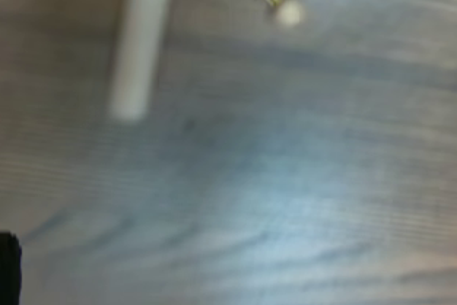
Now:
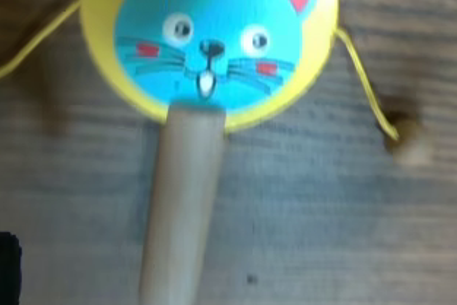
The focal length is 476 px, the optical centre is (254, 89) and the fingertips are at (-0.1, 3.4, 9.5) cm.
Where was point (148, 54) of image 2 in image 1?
out of view
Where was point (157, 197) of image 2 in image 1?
[123, 24]
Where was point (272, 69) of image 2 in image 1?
out of view
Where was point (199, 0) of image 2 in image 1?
out of view
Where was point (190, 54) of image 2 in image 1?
out of view
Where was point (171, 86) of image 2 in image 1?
out of view
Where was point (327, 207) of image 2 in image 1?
[240, 64]
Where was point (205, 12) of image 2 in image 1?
out of view
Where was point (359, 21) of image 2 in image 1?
out of view
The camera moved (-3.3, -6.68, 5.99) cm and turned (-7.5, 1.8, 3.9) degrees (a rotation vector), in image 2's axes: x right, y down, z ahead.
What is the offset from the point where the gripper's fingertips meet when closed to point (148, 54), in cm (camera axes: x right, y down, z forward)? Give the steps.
Match in image 1: out of view, so can't triangulate
Depth ~ 9.4 cm
Right of the camera = (x - centre x) * depth / focal length = (148 - 254) * 9.4 / 476 = -2.1 cm
Down from the camera = (y - centre y) * depth / focal length = (54 - 89) * 9.4 / 476 = -0.7 cm
Offset = (right, down, depth) - fingertips = (-2.1, -0.7, 9.4) - (-0.1, 3.4, 9.5) = (-2.0, -4.1, -0.1) cm
Between the fingers? no
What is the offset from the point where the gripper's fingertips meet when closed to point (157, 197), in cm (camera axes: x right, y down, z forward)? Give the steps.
Match in image 1: (123, 24)
Lens distortion: small
With the camera's turn undone = (123, 24) rotated by (7.5, -1.8, -3.9) degrees = (97, -32)
Disparity in y = -32 - 197 = -229 px
Pixels from centre = -32 - 89 = -121 px
Depth = (focal length * move down - pixels from centre * move ahead) / disparity = (476 * (-6.68) - (-121) * 5.99) / (-229) = (-3179.68 - (-724.79)) / (-229) = -2454.89 / (-229) = 10.7 cm
Right of the camera = (x - centre x) * depth / focal length = (157 - 254) * 10.7 / 476 = -2.2 cm
Down from the camera = (y - centre y) * depth / focal length = (197 - 89) * 10.7 / 476 = 2.4 cm
Offset = (right, down, depth) - fingertips = (-2.2, 2.4, 10.7) - (-0.1, 3.4, 9.5) = (-2.1, -1.0, 1.2) cm
Between the fingers? maybe
